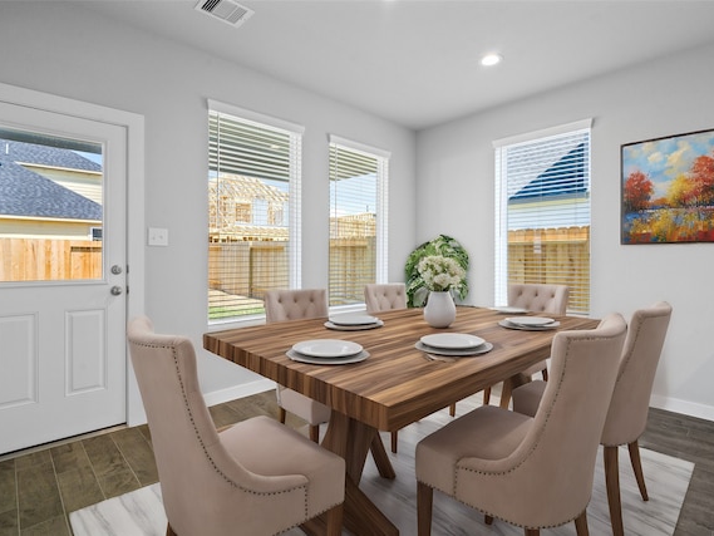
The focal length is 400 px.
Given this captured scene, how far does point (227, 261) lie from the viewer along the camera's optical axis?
3.29 metres

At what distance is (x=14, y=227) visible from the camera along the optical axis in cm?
231

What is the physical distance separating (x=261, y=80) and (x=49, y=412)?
2867 mm

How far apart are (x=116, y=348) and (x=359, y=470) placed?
1919 mm

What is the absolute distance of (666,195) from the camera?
3.10 meters

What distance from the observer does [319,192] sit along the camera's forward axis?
3.87m

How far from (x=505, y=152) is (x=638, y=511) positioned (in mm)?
3288

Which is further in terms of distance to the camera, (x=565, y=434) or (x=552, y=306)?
(x=552, y=306)

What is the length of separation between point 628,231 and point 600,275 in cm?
43

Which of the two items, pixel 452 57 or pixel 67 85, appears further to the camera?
pixel 452 57

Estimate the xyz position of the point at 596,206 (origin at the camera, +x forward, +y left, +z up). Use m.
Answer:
(3.51, -2.09, 0.54)

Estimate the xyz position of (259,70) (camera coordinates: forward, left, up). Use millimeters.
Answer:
(3375, 825, 1662)

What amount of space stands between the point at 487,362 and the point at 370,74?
290cm

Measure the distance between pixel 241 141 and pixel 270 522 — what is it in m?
2.95

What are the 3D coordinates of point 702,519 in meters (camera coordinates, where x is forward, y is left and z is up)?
(1.75, -1.50, -1.09)

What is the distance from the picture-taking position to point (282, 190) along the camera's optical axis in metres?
3.62

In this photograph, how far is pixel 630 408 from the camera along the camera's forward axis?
1614 mm

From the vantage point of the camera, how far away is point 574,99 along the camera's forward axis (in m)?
3.64

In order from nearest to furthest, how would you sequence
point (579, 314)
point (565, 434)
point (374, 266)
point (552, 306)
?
point (565, 434) < point (552, 306) < point (579, 314) < point (374, 266)

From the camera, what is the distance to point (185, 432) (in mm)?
990

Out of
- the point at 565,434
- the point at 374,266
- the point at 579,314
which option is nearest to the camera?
the point at 565,434

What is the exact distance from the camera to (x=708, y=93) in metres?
2.95

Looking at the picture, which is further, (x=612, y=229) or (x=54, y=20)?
(x=612, y=229)
